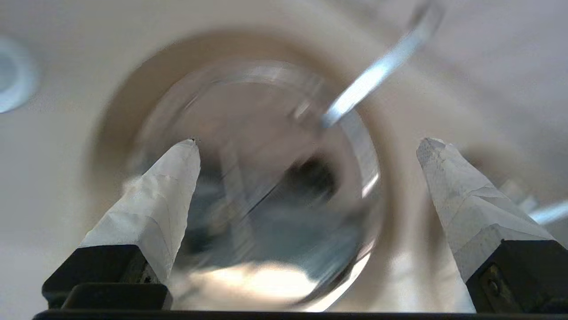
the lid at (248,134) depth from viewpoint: 27.3 cm
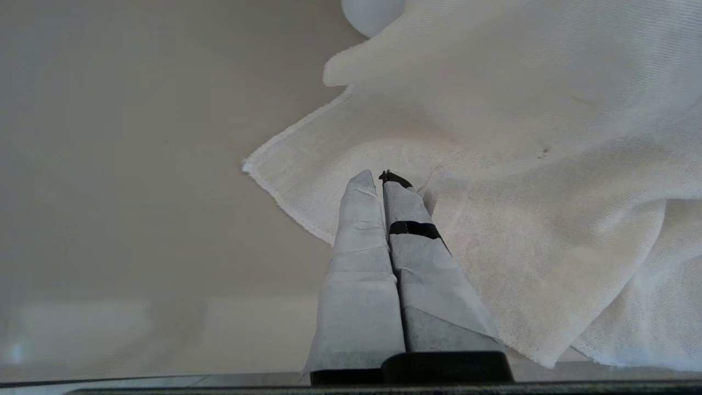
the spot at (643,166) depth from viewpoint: 16.6 cm
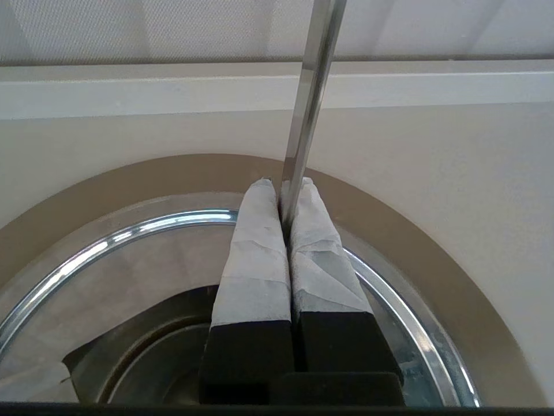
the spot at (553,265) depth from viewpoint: 21.7 cm
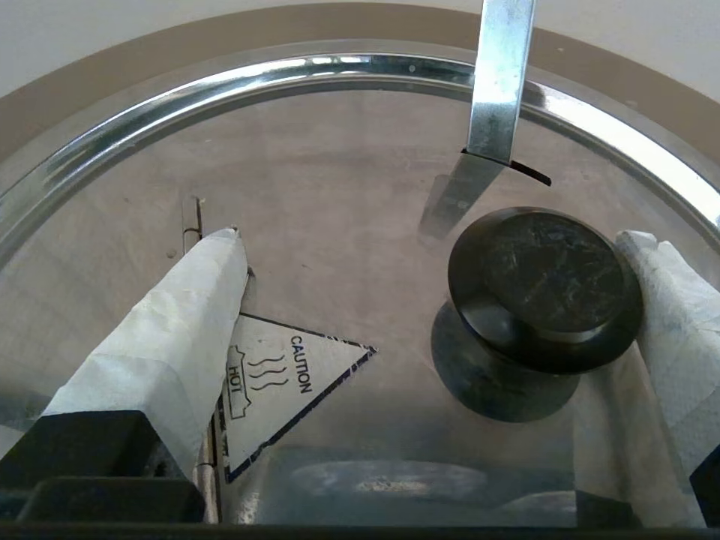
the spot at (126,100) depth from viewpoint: 15.5 cm
